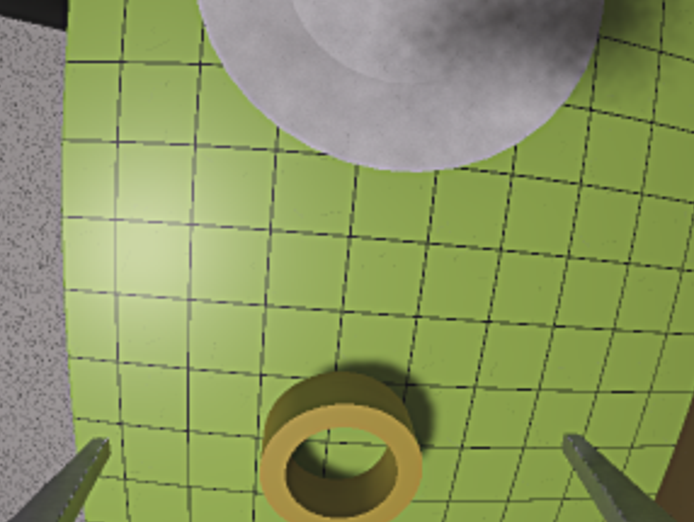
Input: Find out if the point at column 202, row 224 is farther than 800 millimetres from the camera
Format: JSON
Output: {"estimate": false}
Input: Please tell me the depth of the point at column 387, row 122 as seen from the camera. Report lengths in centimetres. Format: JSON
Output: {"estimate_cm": 36}
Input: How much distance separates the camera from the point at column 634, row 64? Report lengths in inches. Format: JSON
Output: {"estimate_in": 15}
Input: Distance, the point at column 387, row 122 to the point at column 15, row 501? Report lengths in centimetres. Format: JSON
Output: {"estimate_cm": 152}
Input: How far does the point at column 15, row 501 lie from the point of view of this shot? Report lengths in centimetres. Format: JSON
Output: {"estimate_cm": 135}
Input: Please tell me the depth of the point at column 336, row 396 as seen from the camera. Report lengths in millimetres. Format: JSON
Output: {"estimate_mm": 382}
